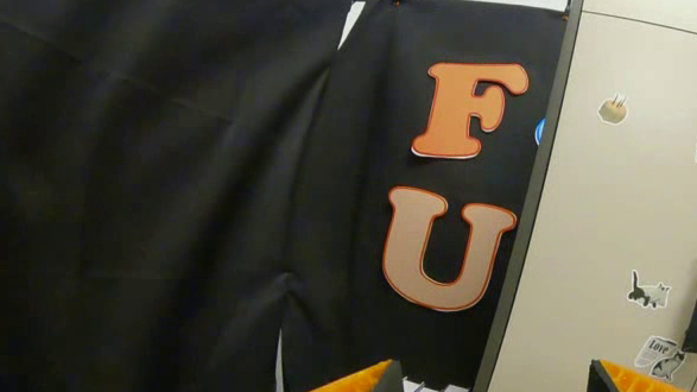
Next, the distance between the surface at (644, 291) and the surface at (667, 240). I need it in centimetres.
Roughly 8 cm.

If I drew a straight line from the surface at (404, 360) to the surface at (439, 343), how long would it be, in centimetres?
Roughly 13 cm.

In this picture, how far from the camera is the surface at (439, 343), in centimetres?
Roughly 90 cm.

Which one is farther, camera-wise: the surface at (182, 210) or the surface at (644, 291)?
The surface at (182, 210).

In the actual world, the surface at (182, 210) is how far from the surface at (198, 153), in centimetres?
Roughly 13 cm.

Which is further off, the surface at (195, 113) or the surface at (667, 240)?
The surface at (195, 113).

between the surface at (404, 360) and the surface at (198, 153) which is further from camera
The surface at (404, 360).

